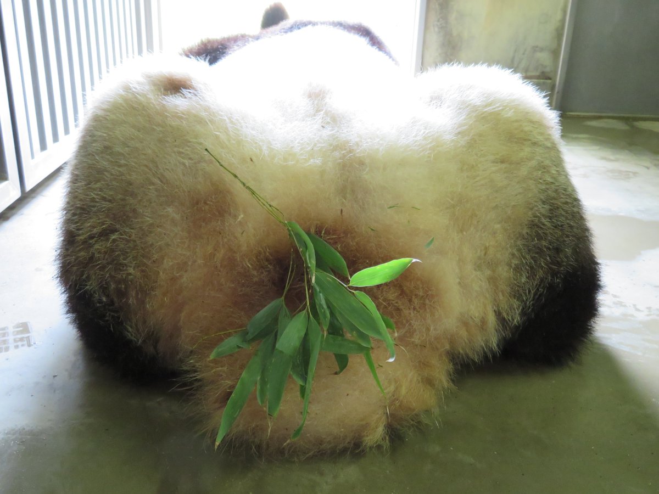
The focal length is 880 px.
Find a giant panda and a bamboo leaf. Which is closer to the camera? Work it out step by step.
Giant panda: at (342, 191), depth ≈ 121.7 cm
Bamboo leaf: at (312, 369), depth ≈ 102.7 cm
Compare the depths: 102.7 < 121.7
Closer to the camera: bamboo leaf
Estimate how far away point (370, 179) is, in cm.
121.7
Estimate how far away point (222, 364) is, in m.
1.172
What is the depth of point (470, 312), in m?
1.267
